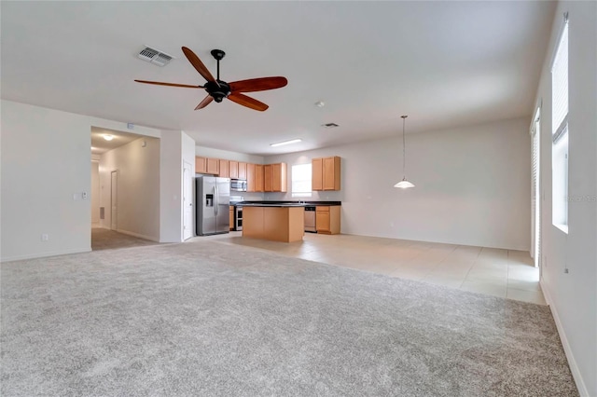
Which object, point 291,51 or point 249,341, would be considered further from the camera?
point 291,51

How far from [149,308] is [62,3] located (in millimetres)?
2788

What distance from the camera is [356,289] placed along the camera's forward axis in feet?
10.1

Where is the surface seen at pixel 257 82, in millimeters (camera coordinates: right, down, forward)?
(-422, -1207, 2758)

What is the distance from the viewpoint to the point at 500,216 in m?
5.63

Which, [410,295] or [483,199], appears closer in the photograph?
[410,295]

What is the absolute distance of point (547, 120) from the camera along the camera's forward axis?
291 centimetres

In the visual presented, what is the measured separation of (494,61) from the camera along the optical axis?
3201mm

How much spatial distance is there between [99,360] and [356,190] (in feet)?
22.9

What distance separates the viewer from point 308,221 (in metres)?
8.42

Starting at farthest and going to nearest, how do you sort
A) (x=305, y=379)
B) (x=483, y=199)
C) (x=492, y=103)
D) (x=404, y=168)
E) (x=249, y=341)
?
(x=404, y=168) → (x=483, y=199) → (x=492, y=103) → (x=249, y=341) → (x=305, y=379)

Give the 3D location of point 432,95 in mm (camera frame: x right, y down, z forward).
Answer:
(2131, -1641, 4223)

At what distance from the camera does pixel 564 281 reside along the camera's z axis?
2.01 meters

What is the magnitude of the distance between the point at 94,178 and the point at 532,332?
12.8 meters

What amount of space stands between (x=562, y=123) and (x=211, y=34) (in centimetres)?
322

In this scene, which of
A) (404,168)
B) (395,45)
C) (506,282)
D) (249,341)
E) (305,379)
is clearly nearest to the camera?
(305,379)

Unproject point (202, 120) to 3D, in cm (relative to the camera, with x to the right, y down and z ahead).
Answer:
(-201, -164, 558)

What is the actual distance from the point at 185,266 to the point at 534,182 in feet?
19.8

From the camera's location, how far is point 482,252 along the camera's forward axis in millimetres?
5219

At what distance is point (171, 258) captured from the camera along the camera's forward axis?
4.64 metres

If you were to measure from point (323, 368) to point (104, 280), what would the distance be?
3149 mm

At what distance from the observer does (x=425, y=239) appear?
21.6 feet

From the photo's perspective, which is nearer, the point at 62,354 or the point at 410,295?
the point at 62,354
